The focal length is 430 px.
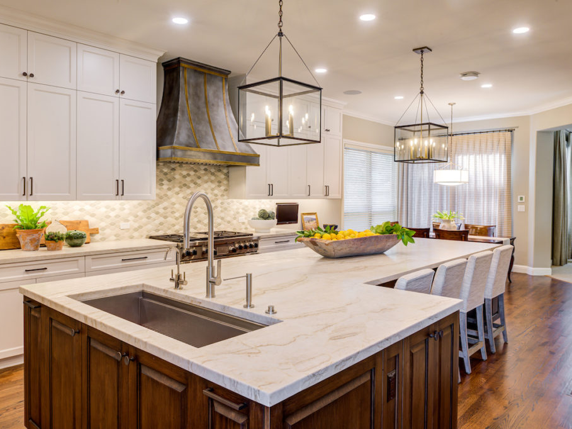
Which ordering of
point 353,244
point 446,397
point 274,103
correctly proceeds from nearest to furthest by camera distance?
point 446,397 < point 274,103 < point 353,244

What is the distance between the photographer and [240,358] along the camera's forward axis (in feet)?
4.06

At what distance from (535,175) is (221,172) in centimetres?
545

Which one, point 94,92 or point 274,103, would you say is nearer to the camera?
point 274,103

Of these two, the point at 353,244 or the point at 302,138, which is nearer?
the point at 302,138

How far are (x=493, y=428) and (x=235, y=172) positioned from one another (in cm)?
388

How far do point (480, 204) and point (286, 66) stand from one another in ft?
16.6

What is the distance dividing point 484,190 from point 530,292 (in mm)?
2398

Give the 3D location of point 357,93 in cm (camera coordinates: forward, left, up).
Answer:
(614, -101, 173)

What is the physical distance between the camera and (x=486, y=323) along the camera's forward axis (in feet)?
12.8

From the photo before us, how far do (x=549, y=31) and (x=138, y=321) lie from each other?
13.6 feet

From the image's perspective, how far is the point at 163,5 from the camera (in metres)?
3.28

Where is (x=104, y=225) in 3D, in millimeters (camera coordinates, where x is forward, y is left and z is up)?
(4287, 1847, -112)

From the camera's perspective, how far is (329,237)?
3188 mm

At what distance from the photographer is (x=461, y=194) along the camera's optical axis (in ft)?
27.1

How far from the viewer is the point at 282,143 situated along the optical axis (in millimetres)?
2788

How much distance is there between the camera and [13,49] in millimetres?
3379

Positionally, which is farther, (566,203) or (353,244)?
(566,203)

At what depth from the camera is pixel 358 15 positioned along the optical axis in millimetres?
3479

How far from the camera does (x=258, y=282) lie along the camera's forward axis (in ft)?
7.53

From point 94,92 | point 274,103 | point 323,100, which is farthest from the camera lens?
point 323,100

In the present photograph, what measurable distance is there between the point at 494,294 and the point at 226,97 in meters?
3.49

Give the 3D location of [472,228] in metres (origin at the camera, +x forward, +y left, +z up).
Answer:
(7.14, -3.07, -0.23)
